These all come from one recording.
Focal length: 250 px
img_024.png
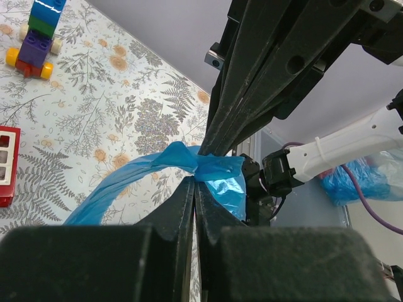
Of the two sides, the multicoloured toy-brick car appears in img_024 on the left.
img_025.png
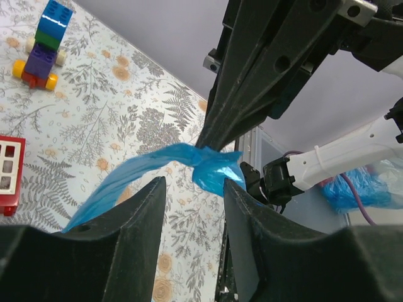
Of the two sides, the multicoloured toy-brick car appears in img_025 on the left.
